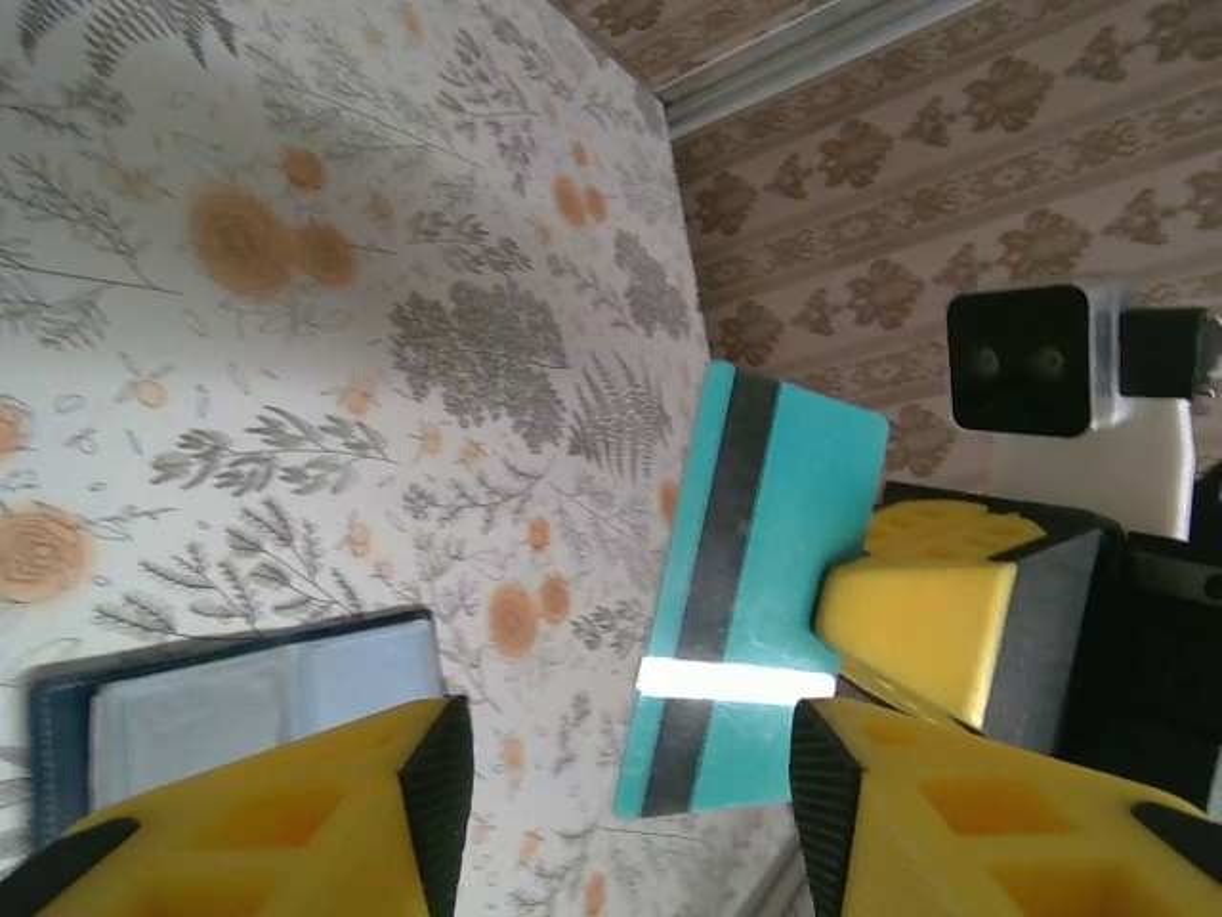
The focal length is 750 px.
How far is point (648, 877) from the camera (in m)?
0.456
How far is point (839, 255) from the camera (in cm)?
71.9
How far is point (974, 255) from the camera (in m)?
0.656
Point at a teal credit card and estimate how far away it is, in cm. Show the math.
Location: (783, 472)
Opposite edges: (706, 809), (803, 388)
Size in the image = √((803 − 706)² + (809 − 388)²) = 432 px
Real size ≈ 8.4 cm
Depth = focal length × real size ÷ size in the image = 750 × 8.4 ÷ 432 = 14.6 cm
